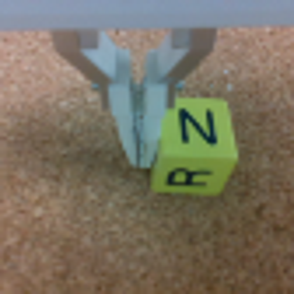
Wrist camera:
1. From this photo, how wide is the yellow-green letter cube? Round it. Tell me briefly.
The yellow-green letter cube is roughly 0.03m across.
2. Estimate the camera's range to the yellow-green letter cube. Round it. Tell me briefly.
The estimated depth of the yellow-green letter cube from the camera is 0.17m.
